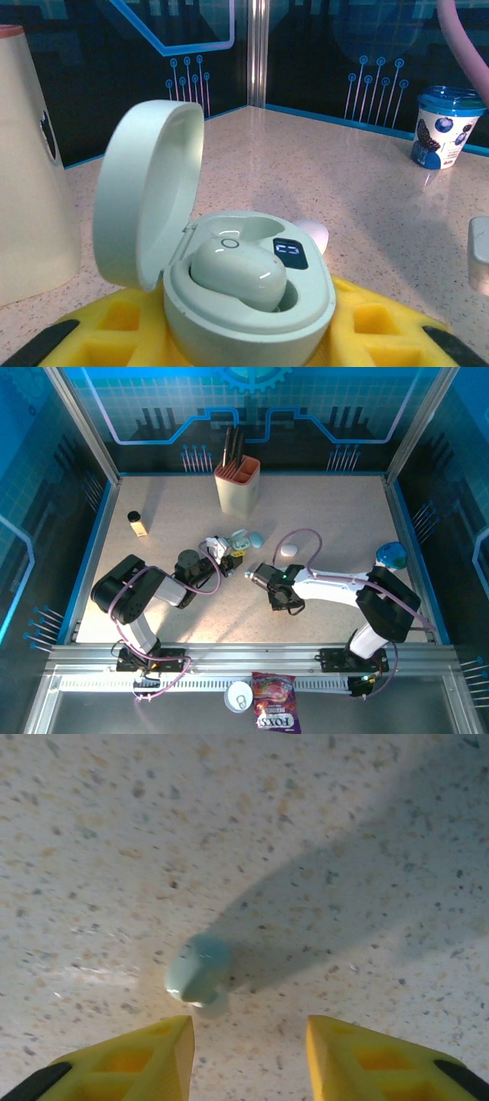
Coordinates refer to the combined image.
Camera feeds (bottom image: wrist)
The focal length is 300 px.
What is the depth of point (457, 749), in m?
0.086
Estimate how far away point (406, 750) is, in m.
0.085
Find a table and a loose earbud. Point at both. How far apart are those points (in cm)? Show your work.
Table: at (367, 826), depth: about 8.9 cm
Loose earbud: at (198, 967), depth: about 8.2 cm
Difference across the image: about 6.5 cm
Depth difference = 8.9 - 8.2 = 0.7 cm
Distance = sqrt(difference across the image^2 + depth difference^2) = sqrt(6.5^2 + 0.7^2) = 6.5 cm
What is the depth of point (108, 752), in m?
0.079
